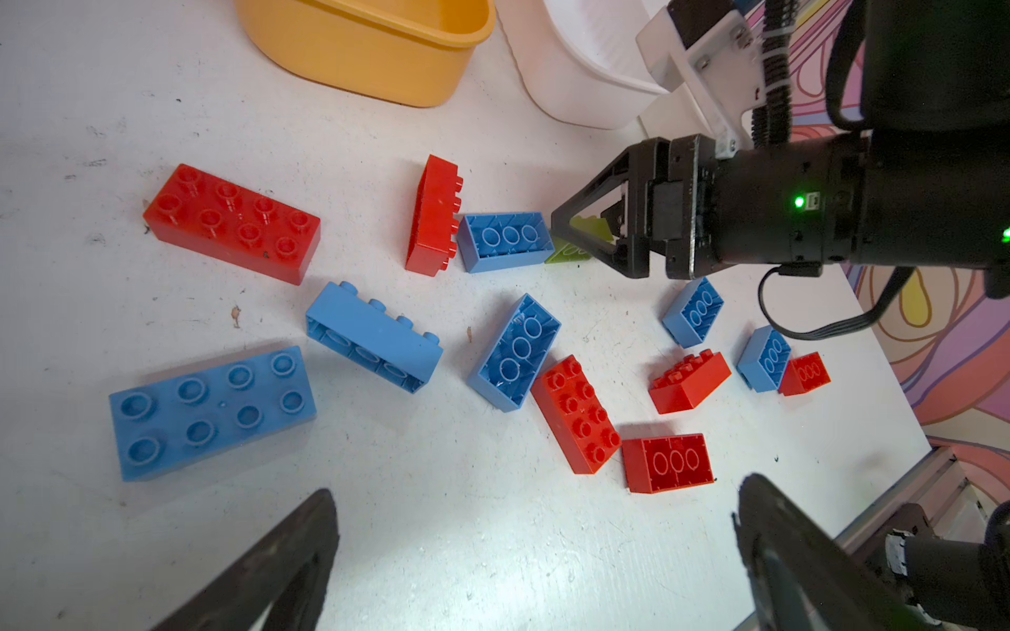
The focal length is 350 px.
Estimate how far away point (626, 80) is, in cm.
30.3
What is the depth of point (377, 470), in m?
0.18
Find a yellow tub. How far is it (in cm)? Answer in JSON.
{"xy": [387, 49], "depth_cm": 21.8}
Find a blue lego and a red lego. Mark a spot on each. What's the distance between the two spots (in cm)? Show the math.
Blue lego: pixel (503, 375), depth ≈ 20.5 cm
Red lego: pixel (205, 215), depth ≈ 16.5 cm
Difference across the image ≈ 15.8 cm
Depth difference = 20.5 − 16.5 = 4.0 cm
Straight-line distance = √(difference across the image² + depth difference²) = √(15.8² + 4.0²) = 16.3 cm
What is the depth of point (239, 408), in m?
0.14
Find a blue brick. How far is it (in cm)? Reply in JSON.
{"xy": [180, 419], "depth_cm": 13.9}
